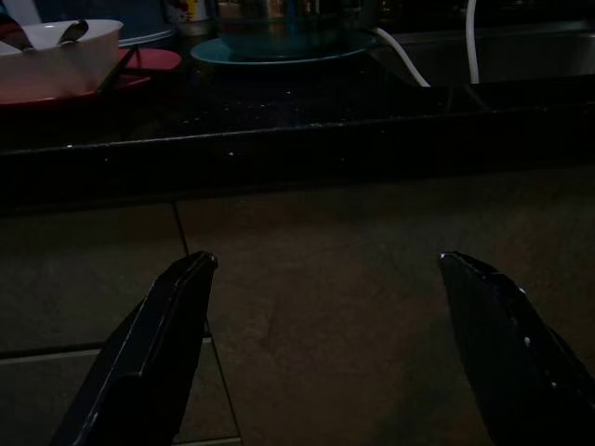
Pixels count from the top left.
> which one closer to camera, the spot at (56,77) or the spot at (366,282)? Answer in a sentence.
Looking at the spot at (56,77) and the spot at (366,282), the camera sits closer to the spot at (56,77).
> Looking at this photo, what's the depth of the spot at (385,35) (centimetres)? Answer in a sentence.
The camera sees the spot at (385,35) at a depth of 67.0 centimetres.
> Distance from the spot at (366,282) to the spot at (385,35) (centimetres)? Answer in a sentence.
The actual distance between the spot at (385,35) and the spot at (366,282) is close to 48.0 centimetres.
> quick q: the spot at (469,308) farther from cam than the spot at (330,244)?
nope
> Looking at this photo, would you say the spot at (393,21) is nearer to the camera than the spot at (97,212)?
nope
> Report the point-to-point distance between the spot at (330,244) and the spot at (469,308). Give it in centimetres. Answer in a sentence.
From the spot at (330,244) to the spot at (469,308) it is 27.8 centimetres.
